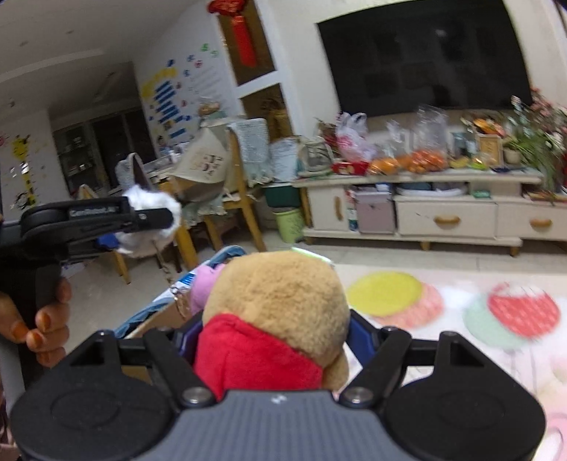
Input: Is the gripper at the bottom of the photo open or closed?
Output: It is partly open, with its jaws around a fuzzy tan and red object.
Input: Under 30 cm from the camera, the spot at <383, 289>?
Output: No.
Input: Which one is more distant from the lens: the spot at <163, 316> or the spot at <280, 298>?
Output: spot at <163, 316>
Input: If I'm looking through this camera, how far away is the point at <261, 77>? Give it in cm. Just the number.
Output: 164.1
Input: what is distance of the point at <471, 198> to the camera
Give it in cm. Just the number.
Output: 104.0
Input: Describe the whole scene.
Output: A black gripper holds a fuzzy tan and red object above a pale surface with colourful round patterns. Behind it is a living space with a long white cabinet covered in bags and other items, a large dark screen on the wall and wooden chairs. A hand and another black device are visible on the left.
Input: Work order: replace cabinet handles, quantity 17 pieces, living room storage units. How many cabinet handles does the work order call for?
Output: 17 pieces
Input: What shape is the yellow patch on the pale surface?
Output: Round
